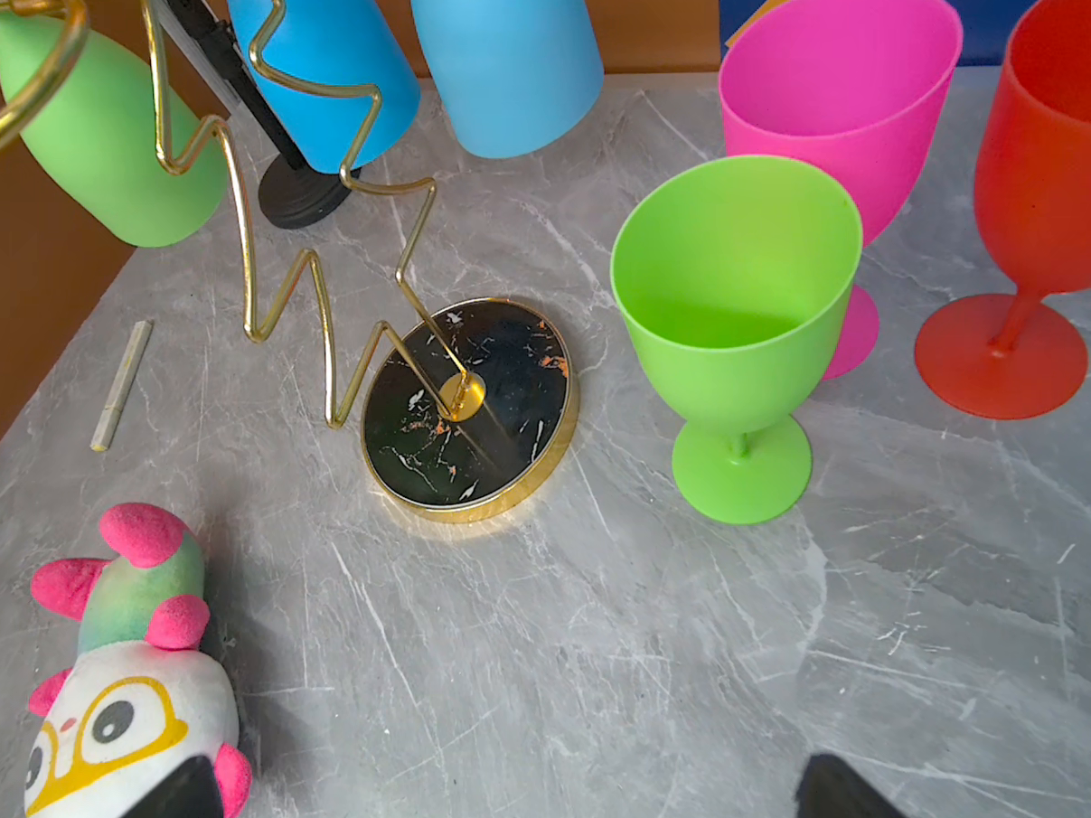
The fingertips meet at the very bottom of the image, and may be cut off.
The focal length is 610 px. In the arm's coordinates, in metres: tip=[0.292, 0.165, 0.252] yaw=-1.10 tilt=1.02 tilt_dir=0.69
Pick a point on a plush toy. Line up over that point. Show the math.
Plush toy: pixel (142, 706)
Where the gripper would land: (672, 796)
Gap right in the image ≈ -0.269 m
Gap up in the image ≈ 0.043 m
Image right, in the arm's axes = (cos(yaw), sin(yaw)) = (cos(-1.10), sin(-1.10)) = (0.454, -0.891)
Image up, in the arm's axes = (-sin(yaw), cos(yaw)) = (0.891, 0.454)
Move = gap right · image right + gap up · image up = -0.269 · (0.454, -0.891) + 0.043 · (0.891, 0.454) = (-0.084, 0.259) m
New position = tip + move = (0.292, 0.165) + (-0.084, 0.259) = (0.208, 0.424) m
Length of the move = √((-0.084)² + 0.259²) = 0.272 m
Lined up before moving (within 0.02 m)? 0.272 ≥ 0.02, so no
